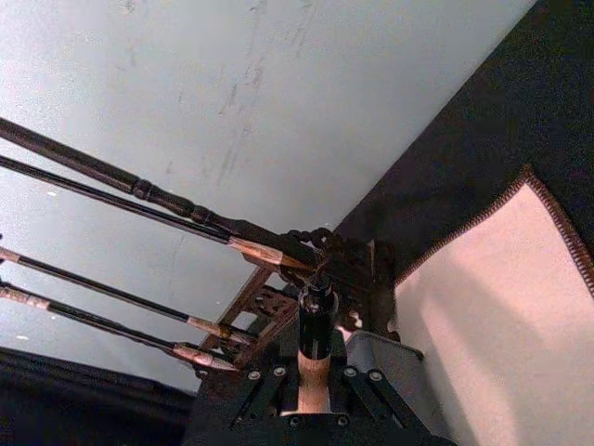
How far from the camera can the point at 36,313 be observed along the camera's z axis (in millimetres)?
788

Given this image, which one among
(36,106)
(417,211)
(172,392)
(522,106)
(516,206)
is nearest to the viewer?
(516,206)

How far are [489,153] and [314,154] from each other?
18.9cm

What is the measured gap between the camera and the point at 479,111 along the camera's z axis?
27.9 cm

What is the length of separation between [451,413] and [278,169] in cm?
29.8

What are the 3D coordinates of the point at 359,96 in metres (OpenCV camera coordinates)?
(0.061, -0.120, 0.344)

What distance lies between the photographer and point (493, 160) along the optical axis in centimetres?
24.6

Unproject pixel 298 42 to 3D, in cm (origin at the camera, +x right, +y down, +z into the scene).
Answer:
(0.3, -15.7, 31.6)

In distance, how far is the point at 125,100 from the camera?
1.242 ft

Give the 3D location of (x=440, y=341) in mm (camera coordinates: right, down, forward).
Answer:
(89, 72, 223)

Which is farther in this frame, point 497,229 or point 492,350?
point 497,229

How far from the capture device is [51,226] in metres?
0.552

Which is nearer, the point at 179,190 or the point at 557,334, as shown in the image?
the point at 557,334

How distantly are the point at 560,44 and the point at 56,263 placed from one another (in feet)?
2.399

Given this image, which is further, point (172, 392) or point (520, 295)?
point (172, 392)

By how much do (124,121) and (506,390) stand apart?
0.411m

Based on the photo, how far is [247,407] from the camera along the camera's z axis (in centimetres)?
12.8

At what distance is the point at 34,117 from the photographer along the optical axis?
407 mm

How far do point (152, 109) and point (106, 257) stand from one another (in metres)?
0.324

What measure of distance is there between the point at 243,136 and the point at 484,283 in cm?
27.9

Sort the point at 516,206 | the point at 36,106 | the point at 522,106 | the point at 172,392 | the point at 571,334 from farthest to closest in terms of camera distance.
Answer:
the point at 172,392 → the point at 36,106 → the point at 522,106 → the point at 516,206 → the point at 571,334

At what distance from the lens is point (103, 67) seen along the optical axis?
1.160 ft

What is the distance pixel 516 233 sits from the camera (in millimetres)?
201
